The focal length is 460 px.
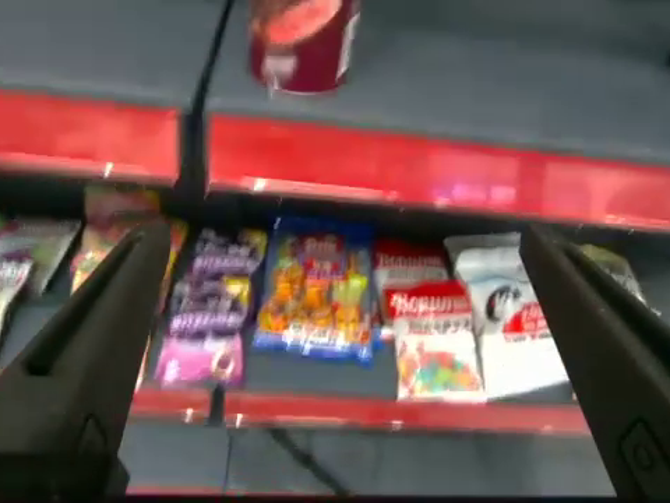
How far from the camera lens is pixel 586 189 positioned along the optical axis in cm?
29.0

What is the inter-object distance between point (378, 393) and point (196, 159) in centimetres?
42.1

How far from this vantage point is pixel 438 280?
26.89 inches

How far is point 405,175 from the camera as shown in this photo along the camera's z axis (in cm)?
27.3

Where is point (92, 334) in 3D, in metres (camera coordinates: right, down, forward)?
(-0.047, 0.016, 0.086)

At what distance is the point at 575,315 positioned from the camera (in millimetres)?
104

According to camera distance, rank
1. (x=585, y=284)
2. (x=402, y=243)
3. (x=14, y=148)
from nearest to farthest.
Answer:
(x=585, y=284) < (x=14, y=148) < (x=402, y=243)

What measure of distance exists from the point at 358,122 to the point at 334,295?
391 millimetres

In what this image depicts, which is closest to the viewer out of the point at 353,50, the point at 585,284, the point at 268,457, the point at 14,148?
the point at 585,284

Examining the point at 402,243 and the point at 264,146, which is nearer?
the point at 264,146

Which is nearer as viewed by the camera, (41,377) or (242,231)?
(41,377)

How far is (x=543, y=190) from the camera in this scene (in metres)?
0.287

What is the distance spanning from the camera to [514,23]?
0.413 metres

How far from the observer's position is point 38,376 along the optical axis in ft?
0.251

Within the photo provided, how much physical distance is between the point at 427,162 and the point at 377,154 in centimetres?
3.1

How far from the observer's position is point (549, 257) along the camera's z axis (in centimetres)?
11.6

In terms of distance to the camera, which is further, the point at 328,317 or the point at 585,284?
the point at 328,317

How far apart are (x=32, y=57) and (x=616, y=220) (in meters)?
0.373

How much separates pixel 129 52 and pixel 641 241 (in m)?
0.869

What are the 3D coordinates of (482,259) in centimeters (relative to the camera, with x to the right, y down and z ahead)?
(22.2, 1.3, 69.3)

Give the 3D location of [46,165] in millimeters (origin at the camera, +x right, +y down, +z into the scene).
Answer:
(-167, -50, 255)

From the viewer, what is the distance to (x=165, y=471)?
31.80 inches

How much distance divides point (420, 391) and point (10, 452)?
22.72 inches
